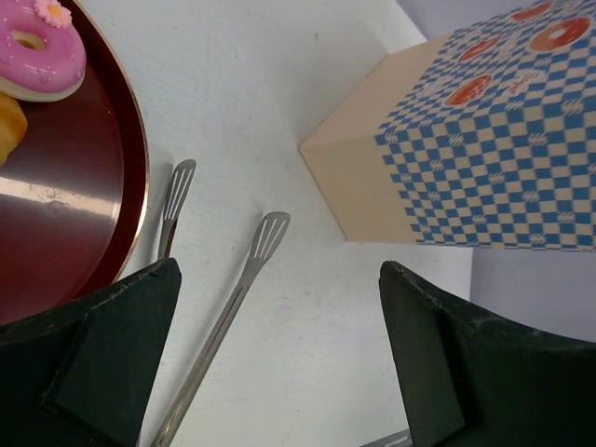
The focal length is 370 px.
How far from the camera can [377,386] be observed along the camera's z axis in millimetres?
557

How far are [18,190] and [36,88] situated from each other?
69 mm

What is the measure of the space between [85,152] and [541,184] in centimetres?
36.5

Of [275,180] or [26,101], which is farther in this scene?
[275,180]

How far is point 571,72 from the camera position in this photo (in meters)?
0.271

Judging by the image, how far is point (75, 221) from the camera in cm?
26.7

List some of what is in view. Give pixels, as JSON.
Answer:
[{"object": "pink-iced ring cake", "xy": [38, 51]}]

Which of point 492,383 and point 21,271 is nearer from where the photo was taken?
point 492,383

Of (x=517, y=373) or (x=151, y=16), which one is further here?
(x=151, y=16)

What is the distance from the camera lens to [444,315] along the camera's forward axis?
0.087m

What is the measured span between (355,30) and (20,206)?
0.468m

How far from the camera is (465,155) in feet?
1.050

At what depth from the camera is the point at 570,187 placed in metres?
0.291

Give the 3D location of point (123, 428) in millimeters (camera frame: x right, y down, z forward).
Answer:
(-48, 58, 103)

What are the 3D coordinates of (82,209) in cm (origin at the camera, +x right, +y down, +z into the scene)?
(-15.5, -1.3, 27.0)

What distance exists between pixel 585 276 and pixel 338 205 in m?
0.608

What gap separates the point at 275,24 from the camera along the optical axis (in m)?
0.410

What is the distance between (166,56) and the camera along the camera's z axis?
320 millimetres
